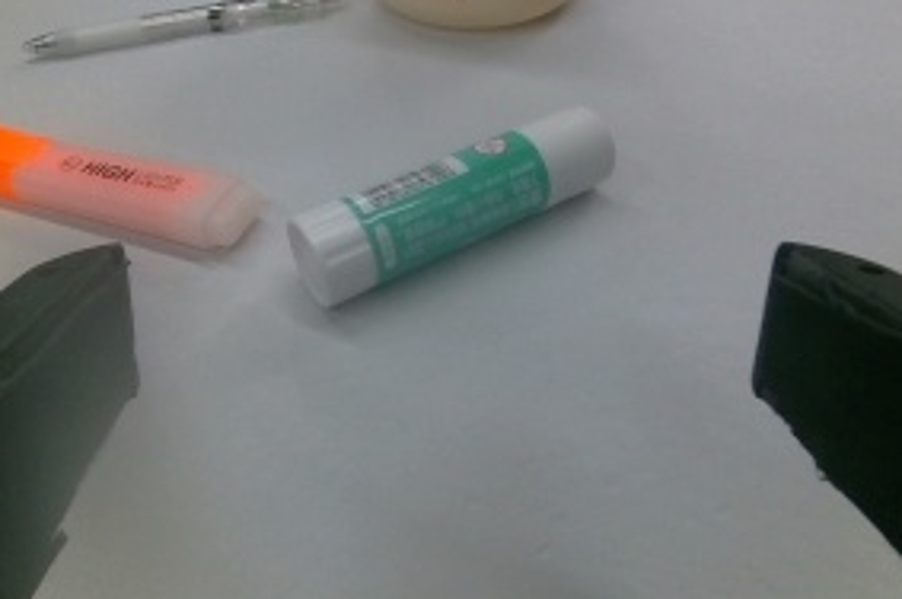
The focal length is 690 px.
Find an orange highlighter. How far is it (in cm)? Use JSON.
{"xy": [170, 202], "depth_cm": 20.2}
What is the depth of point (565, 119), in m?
0.201
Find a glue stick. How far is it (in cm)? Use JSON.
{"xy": [364, 237], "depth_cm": 17.4}
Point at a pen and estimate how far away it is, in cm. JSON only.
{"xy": [294, 4], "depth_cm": 32.2}
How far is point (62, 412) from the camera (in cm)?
7.4
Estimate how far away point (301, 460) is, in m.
0.151
